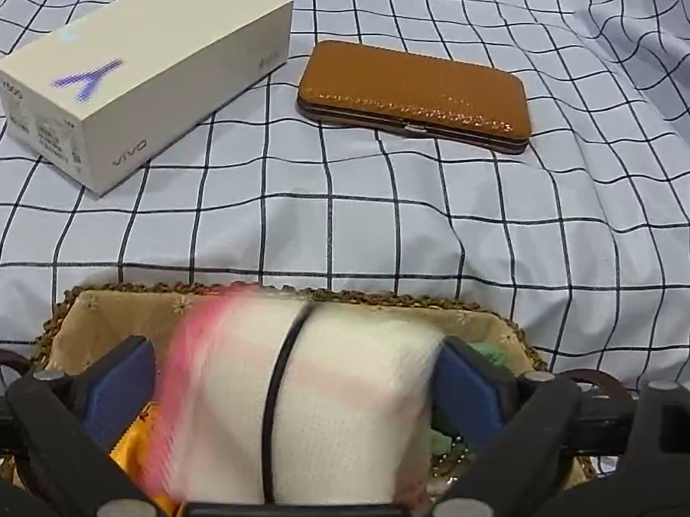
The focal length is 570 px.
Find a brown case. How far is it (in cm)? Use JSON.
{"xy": [414, 92], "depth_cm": 35.9}
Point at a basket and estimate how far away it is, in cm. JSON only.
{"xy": [109, 318], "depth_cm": 26.5}
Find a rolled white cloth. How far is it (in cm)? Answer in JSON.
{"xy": [337, 403], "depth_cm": 12.3}
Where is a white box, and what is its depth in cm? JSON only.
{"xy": [147, 86], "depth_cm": 29.5}
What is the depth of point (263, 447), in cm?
12.4
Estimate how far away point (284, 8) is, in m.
0.370
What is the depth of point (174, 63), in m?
0.305
